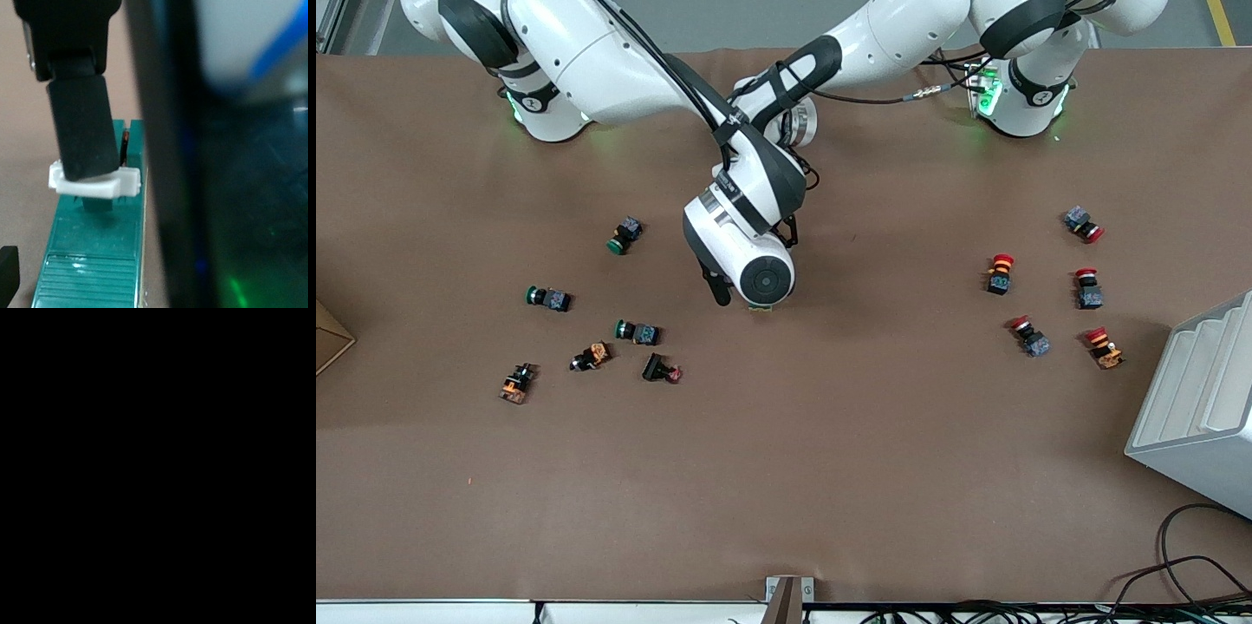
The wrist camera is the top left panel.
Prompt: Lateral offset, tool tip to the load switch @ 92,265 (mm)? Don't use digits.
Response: left by three millimetres

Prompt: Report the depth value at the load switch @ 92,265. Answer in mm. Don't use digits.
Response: one hundred twenty-eight millimetres

